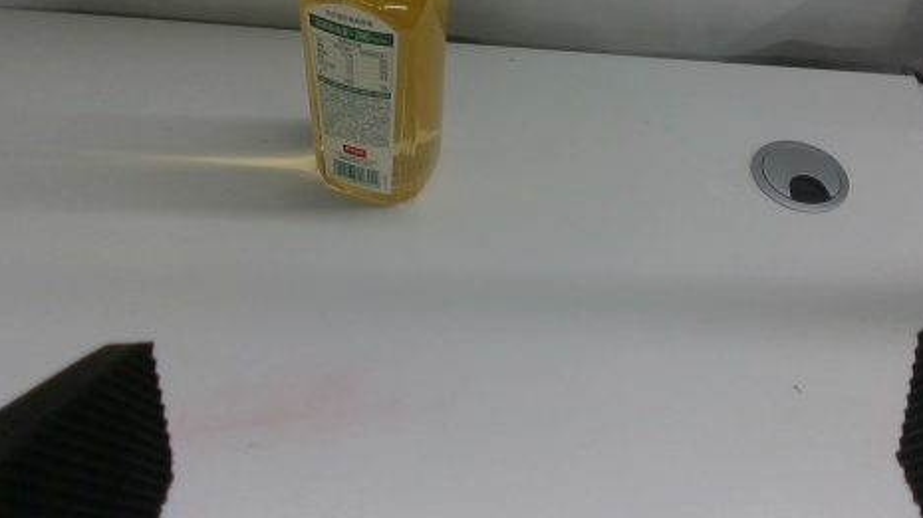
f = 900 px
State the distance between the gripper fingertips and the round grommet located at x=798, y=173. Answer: about 0.44m
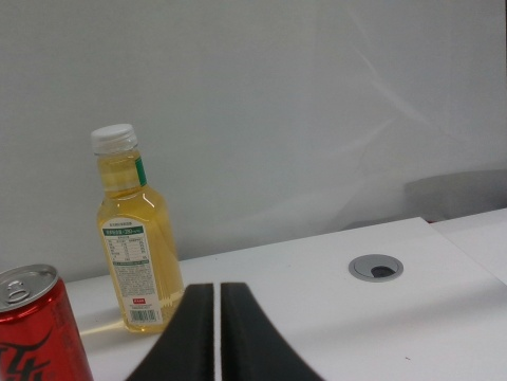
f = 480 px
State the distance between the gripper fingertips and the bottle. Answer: about 0.32m
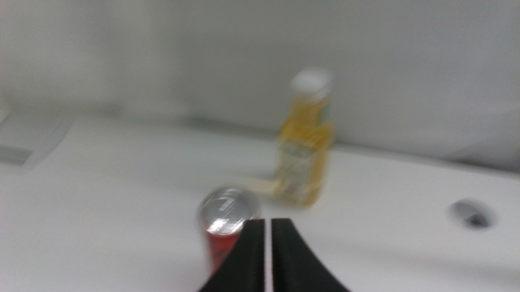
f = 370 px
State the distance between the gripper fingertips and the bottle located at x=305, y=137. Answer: about 0.33m
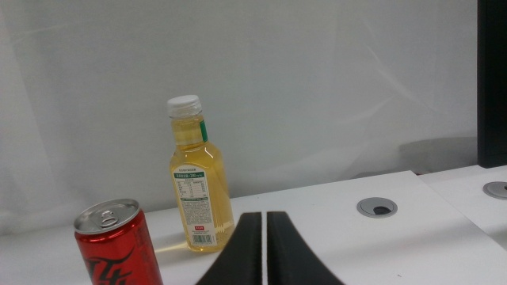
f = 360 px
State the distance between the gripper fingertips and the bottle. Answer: about 0.32m
